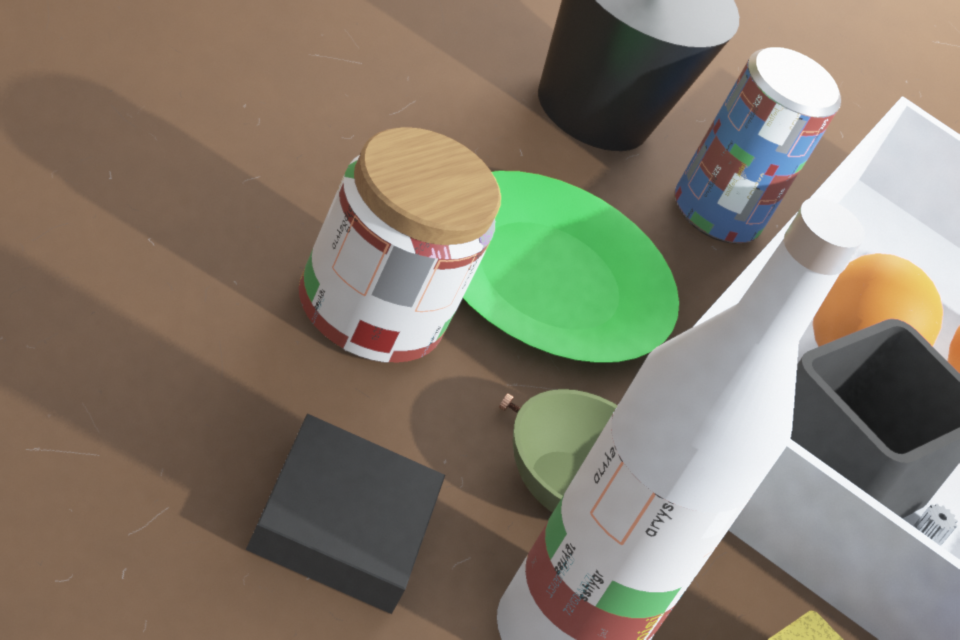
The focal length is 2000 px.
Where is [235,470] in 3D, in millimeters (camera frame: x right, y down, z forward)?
(-127, 78, 1041)

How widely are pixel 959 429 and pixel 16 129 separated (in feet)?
1.884

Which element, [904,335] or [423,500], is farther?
[904,335]

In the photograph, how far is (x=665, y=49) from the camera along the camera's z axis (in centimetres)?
128.9

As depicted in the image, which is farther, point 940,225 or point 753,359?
point 940,225

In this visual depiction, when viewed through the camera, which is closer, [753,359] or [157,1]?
[753,359]

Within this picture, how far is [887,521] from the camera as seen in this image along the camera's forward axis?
1.087 m

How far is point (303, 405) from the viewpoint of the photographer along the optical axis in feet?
3.582

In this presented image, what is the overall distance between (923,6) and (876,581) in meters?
0.723

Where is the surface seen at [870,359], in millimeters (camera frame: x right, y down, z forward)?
(239, 24, 1220)

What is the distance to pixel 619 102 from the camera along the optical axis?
132.9cm

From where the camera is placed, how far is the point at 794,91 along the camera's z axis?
1270 mm

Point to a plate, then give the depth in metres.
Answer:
(572, 274), 1.251 metres

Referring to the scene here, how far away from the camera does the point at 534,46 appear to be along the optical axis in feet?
4.675

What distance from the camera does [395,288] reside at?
1091 mm

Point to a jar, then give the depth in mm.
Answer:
(400, 245), 1073 mm

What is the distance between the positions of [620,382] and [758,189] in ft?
0.616

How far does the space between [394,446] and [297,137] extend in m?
0.253

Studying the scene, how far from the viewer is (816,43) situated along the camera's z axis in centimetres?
157.4
